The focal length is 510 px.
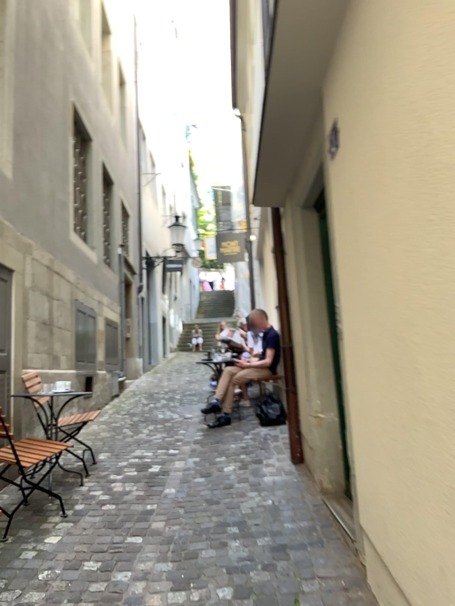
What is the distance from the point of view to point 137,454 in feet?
15.9

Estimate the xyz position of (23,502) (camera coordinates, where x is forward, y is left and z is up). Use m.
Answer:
(3.54, 1.42, -1.39)

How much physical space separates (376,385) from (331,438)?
1604mm

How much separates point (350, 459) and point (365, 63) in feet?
5.88

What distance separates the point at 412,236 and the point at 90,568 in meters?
2.34

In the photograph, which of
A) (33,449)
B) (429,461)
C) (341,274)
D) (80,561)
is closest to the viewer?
(429,461)

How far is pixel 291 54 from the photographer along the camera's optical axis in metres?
2.39

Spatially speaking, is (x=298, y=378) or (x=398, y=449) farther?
(x=298, y=378)

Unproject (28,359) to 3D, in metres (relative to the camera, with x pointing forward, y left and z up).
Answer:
(4.65, 1.82, -0.53)

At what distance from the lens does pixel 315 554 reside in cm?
267

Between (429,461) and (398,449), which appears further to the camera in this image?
(398,449)

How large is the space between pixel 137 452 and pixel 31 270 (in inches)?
78.9

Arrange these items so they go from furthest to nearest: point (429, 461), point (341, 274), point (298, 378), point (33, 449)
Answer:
1. point (298, 378)
2. point (33, 449)
3. point (341, 274)
4. point (429, 461)

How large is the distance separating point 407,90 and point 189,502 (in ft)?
9.82

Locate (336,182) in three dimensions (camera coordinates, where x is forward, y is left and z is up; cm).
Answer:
(249, -53, 58)

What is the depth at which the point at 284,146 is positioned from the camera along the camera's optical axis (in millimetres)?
3332

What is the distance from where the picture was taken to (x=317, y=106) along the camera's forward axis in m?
2.74

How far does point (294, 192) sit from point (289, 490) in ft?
7.49

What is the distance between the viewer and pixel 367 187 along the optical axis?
76.2 inches

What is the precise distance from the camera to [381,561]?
6.71 ft

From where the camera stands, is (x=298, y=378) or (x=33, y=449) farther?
(x=298, y=378)

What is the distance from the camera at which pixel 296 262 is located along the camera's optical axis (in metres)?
3.98

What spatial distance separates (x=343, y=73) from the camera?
87.1 inches
